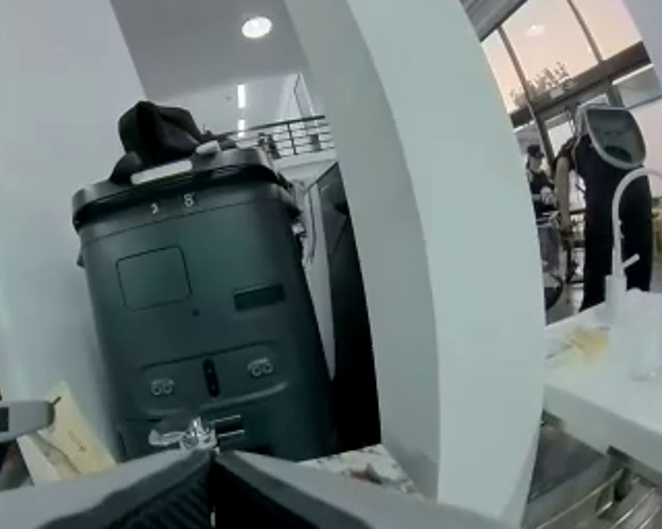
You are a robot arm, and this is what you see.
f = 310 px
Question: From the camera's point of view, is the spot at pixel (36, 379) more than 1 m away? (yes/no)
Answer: no

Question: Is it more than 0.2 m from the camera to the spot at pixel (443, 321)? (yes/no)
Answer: yes

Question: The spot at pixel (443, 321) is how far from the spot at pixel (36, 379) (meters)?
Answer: approximately 0.813 m

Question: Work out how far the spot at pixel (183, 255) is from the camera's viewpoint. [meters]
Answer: approximately 0.617 m

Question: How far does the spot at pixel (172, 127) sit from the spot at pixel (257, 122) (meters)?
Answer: approximately 6.289 m

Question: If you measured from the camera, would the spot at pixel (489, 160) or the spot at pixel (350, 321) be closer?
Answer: the spot at pixel (489, 160)

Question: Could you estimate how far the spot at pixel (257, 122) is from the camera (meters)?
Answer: approximately 6.308 m

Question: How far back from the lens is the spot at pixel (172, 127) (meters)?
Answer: approximately 0.697 m

